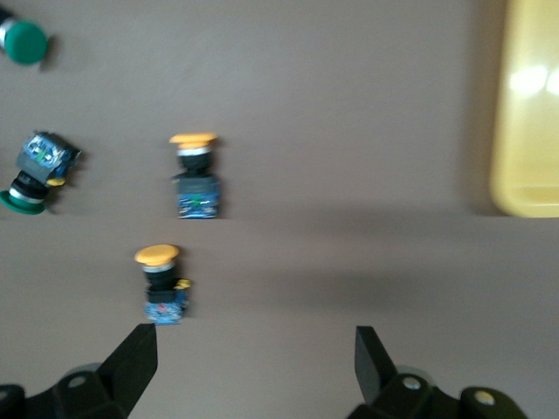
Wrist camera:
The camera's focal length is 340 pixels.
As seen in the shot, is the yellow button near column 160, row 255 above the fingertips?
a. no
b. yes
b
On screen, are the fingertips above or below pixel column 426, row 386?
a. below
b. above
b
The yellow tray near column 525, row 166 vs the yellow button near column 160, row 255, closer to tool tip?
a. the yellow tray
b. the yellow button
b
